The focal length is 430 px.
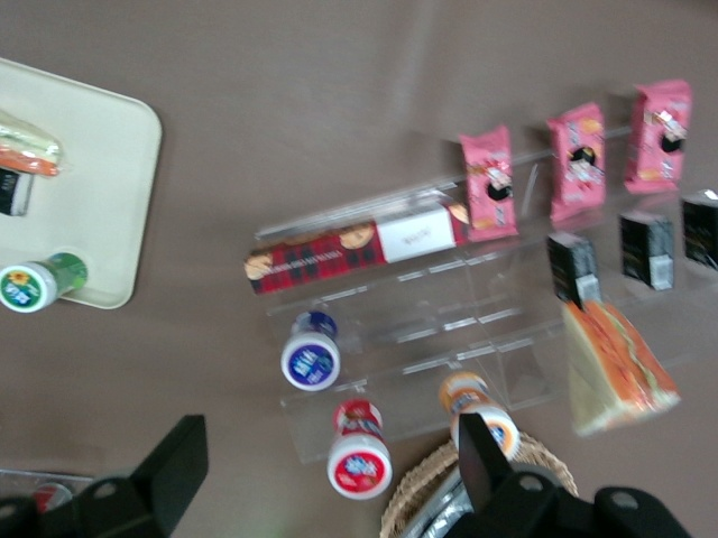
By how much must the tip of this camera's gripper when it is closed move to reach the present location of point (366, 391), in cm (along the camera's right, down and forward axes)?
(1.3, 11.8, 45.1)

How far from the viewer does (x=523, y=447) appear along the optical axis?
1.916 ft

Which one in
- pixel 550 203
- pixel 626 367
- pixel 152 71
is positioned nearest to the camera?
pixel 626 367

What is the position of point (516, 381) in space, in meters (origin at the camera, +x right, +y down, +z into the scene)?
(0.219, 0.161, 0.617)

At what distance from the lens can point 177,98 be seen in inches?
20.21

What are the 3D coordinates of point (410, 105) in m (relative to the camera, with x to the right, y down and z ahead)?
(0.056, -0.200, 0.527)

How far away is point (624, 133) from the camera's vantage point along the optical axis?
0.540 m

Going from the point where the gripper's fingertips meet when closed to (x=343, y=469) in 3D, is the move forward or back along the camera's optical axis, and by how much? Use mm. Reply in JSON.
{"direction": "forward", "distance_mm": 219}

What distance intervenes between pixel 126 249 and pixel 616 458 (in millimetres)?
772

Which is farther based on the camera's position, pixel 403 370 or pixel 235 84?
pixel 403 370

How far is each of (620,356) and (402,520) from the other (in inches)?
15.82

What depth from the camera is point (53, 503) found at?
0.594 meters

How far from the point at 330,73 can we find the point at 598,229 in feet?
1.305

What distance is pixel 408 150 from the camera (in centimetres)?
53.9

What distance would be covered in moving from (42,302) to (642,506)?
57.6 centimetres

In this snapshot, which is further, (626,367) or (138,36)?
(138,36)

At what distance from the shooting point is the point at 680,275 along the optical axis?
59.4 centimetres

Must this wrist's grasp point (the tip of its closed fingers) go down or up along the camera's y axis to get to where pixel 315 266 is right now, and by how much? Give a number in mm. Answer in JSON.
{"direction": "up", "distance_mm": 57}

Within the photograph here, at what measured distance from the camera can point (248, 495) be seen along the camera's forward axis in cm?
64.5

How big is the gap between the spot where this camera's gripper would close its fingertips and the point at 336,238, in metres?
0.307

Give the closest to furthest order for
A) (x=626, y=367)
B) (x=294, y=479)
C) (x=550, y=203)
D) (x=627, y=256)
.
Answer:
(x=626, y=367)
(x=627, y=256)
(x=550, y=203)
(x=294, y=479)

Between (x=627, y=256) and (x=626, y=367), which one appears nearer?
(x=626, y=367)

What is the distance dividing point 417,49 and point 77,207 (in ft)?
1.515

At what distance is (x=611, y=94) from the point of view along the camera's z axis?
0.535 metres

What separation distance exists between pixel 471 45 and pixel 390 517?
628mm

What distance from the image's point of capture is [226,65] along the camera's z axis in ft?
1.665

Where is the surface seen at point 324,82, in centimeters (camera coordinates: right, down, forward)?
(-4.7, -22.5, 51.7)
